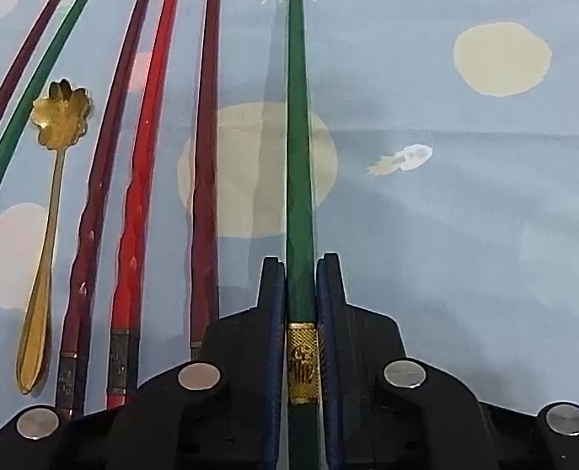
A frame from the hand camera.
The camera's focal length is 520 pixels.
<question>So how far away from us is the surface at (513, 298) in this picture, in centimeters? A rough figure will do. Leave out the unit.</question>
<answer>14</answer>
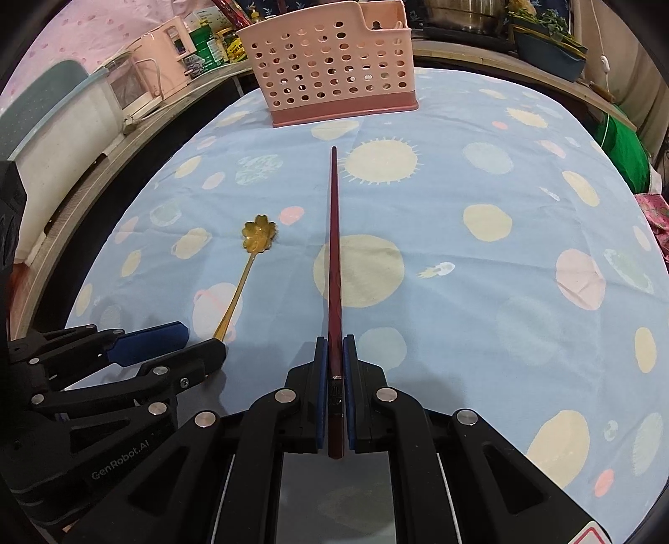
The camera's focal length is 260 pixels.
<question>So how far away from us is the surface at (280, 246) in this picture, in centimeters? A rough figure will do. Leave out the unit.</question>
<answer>17</answer>
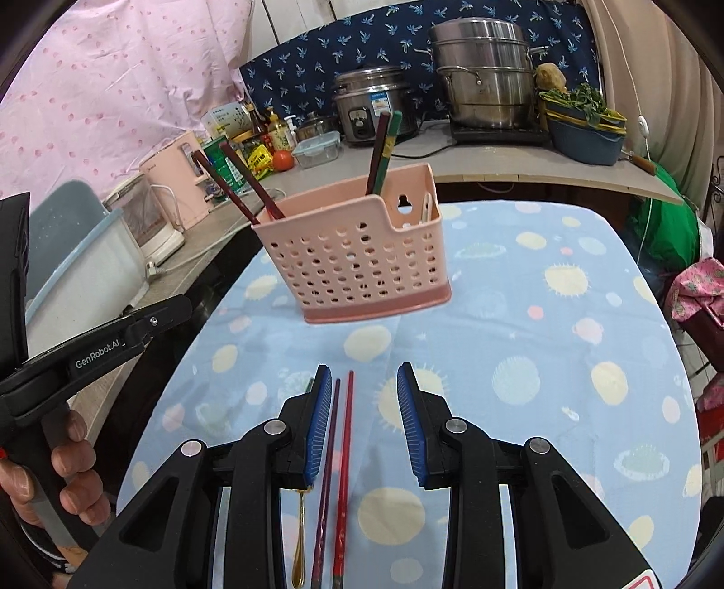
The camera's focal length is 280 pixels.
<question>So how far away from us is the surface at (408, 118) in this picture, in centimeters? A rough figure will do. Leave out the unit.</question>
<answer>74</answer>
